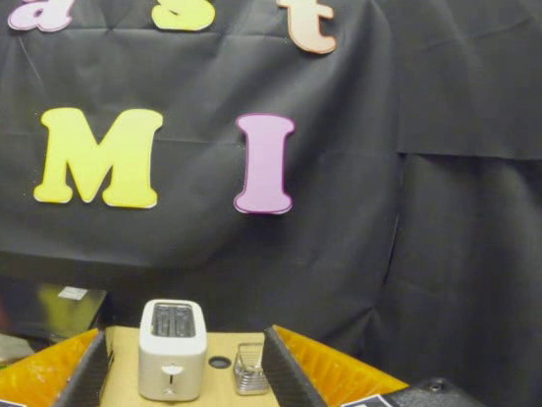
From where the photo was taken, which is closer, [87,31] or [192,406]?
[192,406]

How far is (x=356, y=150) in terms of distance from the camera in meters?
0.94

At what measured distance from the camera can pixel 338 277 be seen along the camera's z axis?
95.8 cm

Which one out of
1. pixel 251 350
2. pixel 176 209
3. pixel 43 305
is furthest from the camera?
pixel 176 209

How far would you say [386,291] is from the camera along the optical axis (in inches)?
38.33

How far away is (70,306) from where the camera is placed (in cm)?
46.3

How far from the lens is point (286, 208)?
0.88 meters

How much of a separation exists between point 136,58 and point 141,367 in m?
0.86

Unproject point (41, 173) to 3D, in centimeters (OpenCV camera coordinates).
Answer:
(-61.0, -10.0, 69.1)

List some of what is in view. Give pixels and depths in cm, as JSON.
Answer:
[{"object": "oven", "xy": [12, 322], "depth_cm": 34.0}]

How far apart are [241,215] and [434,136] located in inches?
24.67

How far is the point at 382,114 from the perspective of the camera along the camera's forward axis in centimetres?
95.4

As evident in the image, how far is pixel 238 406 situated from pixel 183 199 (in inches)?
22.98

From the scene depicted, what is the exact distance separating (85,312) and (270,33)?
950mm

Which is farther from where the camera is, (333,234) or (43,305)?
(333,234)

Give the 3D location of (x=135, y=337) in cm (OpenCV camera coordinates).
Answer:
(-32.0, 38.9, 67.9)

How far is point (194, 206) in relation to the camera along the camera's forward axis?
2.677 ft

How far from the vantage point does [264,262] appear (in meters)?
0.89
